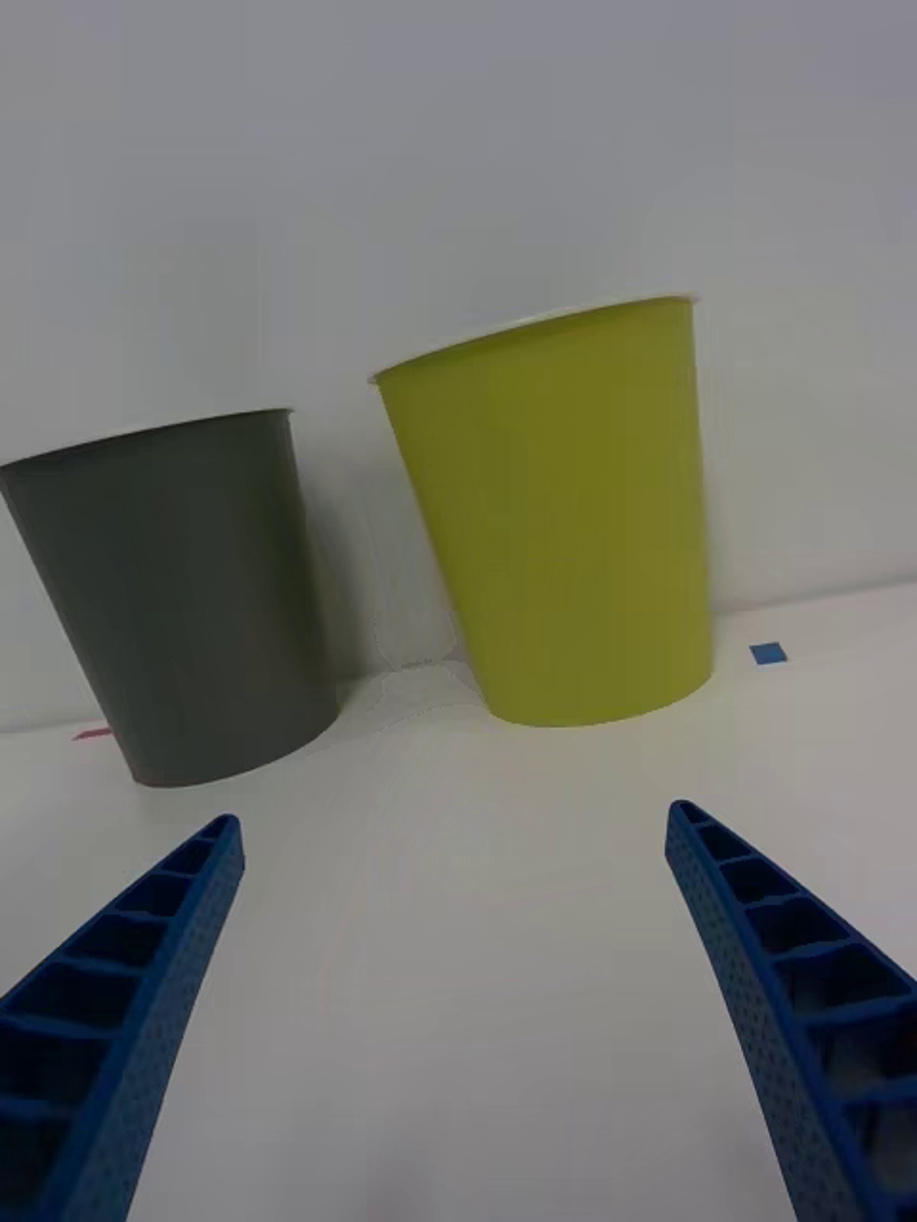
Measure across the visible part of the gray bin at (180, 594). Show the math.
Physical span: about 22.9 cm
Edges: (140, 432), (210, 781)
Apparent span = sqrt((210 - 140)^2 + (781 - 432)^2) = 356 px
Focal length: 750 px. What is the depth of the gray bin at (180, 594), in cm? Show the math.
Distance from the camera = focal length * physical span / apparent span = 750 * 22.9 / 356 = 48.2 cm
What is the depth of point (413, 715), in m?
0.542
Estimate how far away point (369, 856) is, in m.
0.365
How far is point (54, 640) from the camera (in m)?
0.708
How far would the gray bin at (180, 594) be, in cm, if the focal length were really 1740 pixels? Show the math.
Distance from the camera = focal length * physical span / apparent span = 1740 * 22.9 / 356 = 111.9 cm
